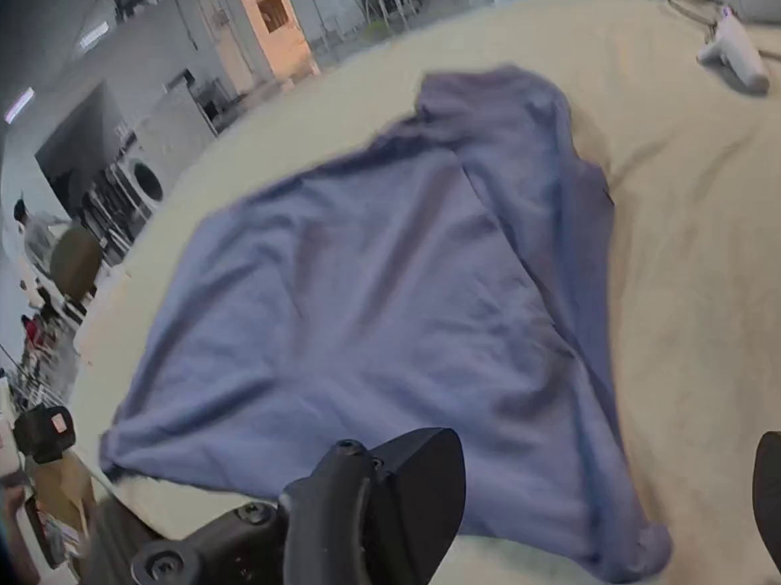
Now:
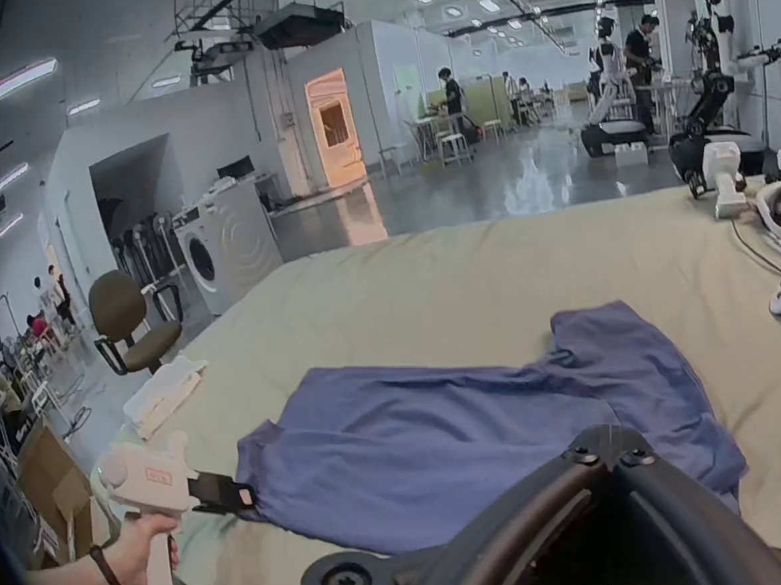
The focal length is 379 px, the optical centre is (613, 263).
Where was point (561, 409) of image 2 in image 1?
[404, 173]
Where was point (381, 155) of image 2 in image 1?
[323, 28]
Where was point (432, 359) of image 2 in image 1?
[302, 164]
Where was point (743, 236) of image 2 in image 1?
[678, 6]
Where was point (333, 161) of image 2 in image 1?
[275, 47]
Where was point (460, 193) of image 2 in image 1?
hidden
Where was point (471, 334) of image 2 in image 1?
[345, 129]
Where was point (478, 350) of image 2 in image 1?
[346, 141]
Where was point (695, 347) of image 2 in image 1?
[589, 93]
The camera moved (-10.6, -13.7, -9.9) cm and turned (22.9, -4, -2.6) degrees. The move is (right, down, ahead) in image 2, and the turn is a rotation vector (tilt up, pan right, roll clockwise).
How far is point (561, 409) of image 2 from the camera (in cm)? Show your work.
In image 1: (404, 173)
Lens distortion: too large to triangulate
Estimated depth ≈ 43.5 cm
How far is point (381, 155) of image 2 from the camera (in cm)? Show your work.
In image 1: (323, 28)
Lens distortion: too large to triangulate
Estimated depth ≈ 597.0 cm
